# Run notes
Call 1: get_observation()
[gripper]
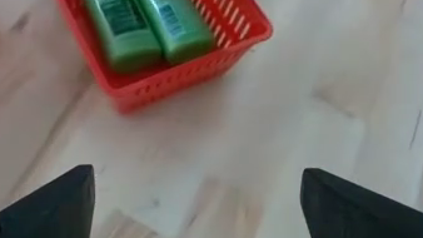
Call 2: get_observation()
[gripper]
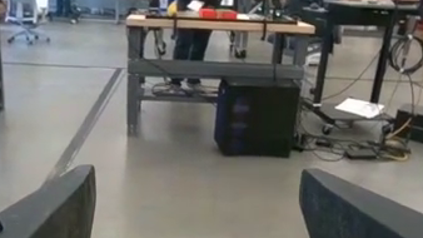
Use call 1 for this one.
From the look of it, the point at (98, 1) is 276mm from the camera.
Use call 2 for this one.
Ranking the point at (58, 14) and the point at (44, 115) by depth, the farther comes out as the point at (58, 14).
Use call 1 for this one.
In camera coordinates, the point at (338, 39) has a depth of 362mm.
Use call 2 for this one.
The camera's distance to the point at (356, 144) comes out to 2486mm.
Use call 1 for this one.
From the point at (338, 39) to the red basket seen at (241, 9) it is 118mm.
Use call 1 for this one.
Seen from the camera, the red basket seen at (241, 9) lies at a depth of 284mm.
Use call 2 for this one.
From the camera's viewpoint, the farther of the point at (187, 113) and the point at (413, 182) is the point at (187, 113).
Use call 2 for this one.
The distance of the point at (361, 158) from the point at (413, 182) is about 300mm.
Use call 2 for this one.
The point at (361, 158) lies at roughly 2349mm from the camera.
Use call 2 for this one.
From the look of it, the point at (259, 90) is 2274mm from the camera.
